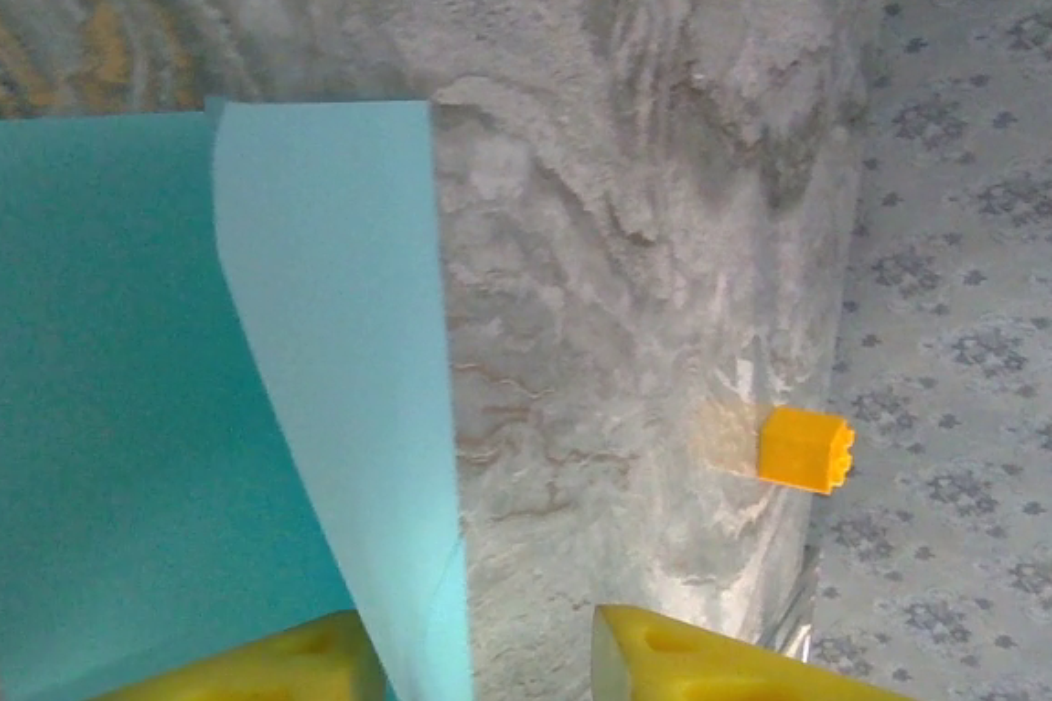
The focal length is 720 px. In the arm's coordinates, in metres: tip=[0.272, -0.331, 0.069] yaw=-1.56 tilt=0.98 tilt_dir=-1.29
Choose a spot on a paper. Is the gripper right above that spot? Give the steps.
Paper: pixel (134, 535)
Going straight down, the gripper lands at: (243, 545)
Error right in the image: about -0.018 m
Error up in the image: about 0.008 m
Image right, in the arm's axes = (cos(yaw), sin(yaw)) = (cos(-1.56), sin(-1.56)) = (0.011, -1.000)
Image up, in the arm's axes = (-sin(yaw), cos(yaw)) = (1.000, 0.011)
Move = error right * image right + error up * image up = -0.018 * (0.011, -1.000) + 0.008 * (1.000, 0.011) = (0.008, 0.018) m
Target = tip + move = (0.272, -0.331) + (0.008, 0.018) = (0.280, -0.313) m
Distance to move = sqrt(0.008^2 + 0.018^2) = 0.01970 m
Lined up (within 0.02 m)? 0.01970 < 0.02, so yes
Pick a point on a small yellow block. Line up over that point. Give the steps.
Small yellow block: pixel (805, 443)
Going straight down, the gripper lands at: (243, 545)
Error right in the image: about 0.335 m
Error up in the image: about -0.068 m (measured in the arm's xy plane; from this camera angle, the point appears above the landing spot)
Image right, in the arm's axes = (cos(yaw), sin(yaw)) = (cos(-1.56), sin(-1.56)) = (0.011, -1.000)
Image up, in the arm's axes = (-sin(yaw), cos(yaw)) = (1.000, 0.011)
Move = error right * image right + error up * image up = 0.335 * (0.011, -1.000) + (-0.068) * (1.000, 0.011) = (-0.064, -0.336) m
Target = tip + move = (0.272, -0.331) + (-0.064, -0.336) = (0.208, -0.667) m
Distance to move = sqrt((-0.064)^2 + (-0.336)^2) = 0.342 m
Lined up to begin with (within 0.02 m)? 0.342 >= 0.02, so no
